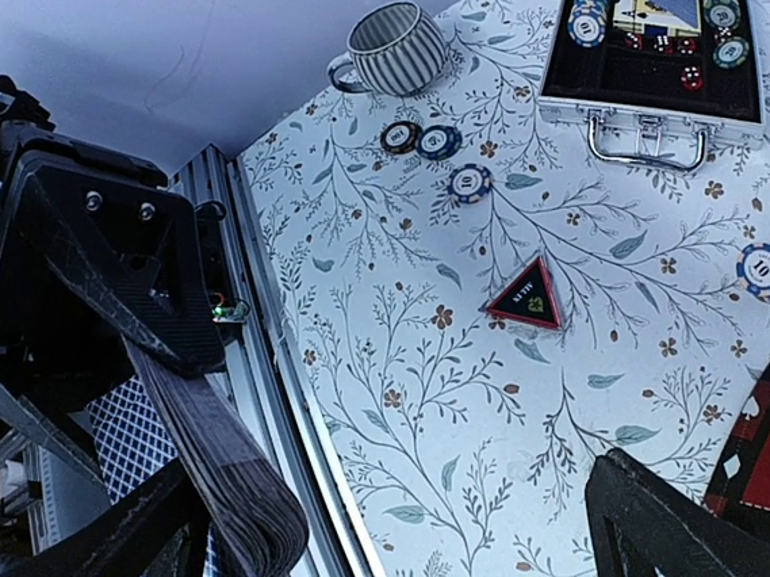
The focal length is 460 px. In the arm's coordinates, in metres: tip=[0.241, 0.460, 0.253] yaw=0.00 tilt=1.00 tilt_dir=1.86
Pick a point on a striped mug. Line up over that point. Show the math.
Striped mug: pixel (397, 48)
Spot straight below the gripper: (540, 473)
Gap right in the image ≈ -0.064 m
Gap up in the image ≈ 0.380 m
Image right, in the arm's axes = (cos(yaw), sin(yaw)) = (cos(0.00), sin(0.00)) = (1.000, 0.000)
Image up, in the arm's axes = (-sin(yaw), cos(yaw)) = (0.000, 1.000)
Move = gap right × image right + gap up × image up = -0.064 × (1.000, 0.000) + 0.380 × (0.000, 1.000) = (-0.064, 0.380) m
Target = tip + move = (0.241, 0.460) + (-0.064, 0.380) = (0.177, 0.840) m
Length of the move = √((-0.064)² + 0.380²) = 0.385 m
Lined up before the move (within 0.02 m)? 0.385 ≥ 0.02, so no
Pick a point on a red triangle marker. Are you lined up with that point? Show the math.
Red triangle marker: pixel (527, 300)
Spot straight below the gripper: (540, 473)
Gap right in the image ≈ 0.004 m
Gap up in the image ≈ 0.129 m
Image right, in the arm's axes = (cos(yaw), sin(yaw)) = (cos(0.00), sin(0.00)) = (1.000, 0.000)
Image up, in the arm's axes = (-sin(yaw), cos(yaw)) = (0.000, 1.000)
Move = gap right × image right + gap up × image up = 0.004 × (1.000, 0.000) + 0.129 × (0.000, 1.000) = (0.004, 0.129) m
Target = tip + move = (0.241, 0.460) + (0.004, 0.129) = (0.245, 0.589) m
Length of the move = √(0.004² + 0.129²) = 0.129 m
Lined up (within 0.02 m)? 0.129 ≥ 0.02, so no
